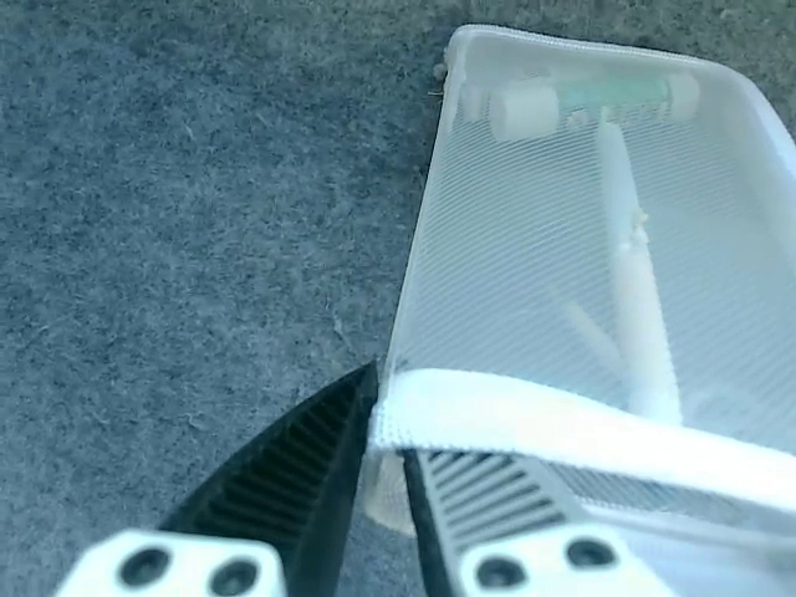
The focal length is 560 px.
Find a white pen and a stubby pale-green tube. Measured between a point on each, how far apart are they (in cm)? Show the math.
White pen: pixel (634, 286), depth ≈ 24.0 cm
Stubby pale-green tube: pixel (585, 102), depth ≈ 24.1 cm
Gap in the image plane ≈ 8.1 cm
Depth gap = 24.1 − 24.0 = 0.1 cm
Distance = √(gap in the image plane² + depth gap²) = √(8.1² + 0.1²) = 8.1 cm
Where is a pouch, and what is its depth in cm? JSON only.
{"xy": [547, 238], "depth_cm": 24.1}
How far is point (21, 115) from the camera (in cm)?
25.8
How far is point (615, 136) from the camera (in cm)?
24.3
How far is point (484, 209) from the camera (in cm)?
24.1
